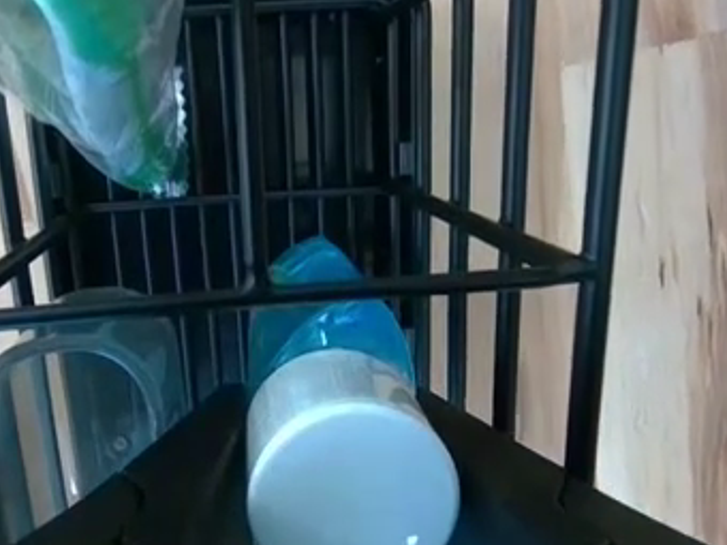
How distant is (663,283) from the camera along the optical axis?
0.638 feet

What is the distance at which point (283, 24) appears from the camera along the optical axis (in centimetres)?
15.8

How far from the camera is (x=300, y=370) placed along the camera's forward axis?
8.5 cm

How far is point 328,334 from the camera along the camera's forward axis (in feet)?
0.315

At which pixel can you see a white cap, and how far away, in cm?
[347,479], 7.5 cm

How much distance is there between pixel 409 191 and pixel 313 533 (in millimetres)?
100

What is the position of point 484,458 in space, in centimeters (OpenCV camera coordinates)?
(1.4, 2.1, 8.1)

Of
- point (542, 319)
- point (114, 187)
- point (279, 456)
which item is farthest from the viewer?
point (542, 319)

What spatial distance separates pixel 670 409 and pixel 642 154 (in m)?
0.070

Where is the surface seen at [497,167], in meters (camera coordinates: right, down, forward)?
(0.032, -0.026, 0.179)

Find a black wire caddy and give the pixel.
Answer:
(212, 285)

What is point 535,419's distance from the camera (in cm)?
19.4

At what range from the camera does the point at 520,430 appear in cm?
19.4

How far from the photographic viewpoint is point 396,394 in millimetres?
81

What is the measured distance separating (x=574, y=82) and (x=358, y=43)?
5.5 cm

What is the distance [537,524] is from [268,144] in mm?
117

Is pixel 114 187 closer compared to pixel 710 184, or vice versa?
pixel 114 187

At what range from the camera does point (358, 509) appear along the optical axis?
7.6 cm

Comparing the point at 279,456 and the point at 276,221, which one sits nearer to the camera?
the point at 279,456

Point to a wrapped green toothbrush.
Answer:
(86,26)
